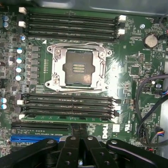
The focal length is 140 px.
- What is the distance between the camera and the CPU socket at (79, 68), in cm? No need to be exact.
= 22
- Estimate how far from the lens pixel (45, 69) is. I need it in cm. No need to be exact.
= 22
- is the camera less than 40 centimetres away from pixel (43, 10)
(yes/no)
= Yes.
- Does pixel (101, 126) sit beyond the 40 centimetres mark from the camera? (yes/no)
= No.
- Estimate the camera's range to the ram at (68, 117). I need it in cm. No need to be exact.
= 21
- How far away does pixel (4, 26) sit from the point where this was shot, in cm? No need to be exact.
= 20
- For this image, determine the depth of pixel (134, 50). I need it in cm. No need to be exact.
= 23
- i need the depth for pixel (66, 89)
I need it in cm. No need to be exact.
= 22
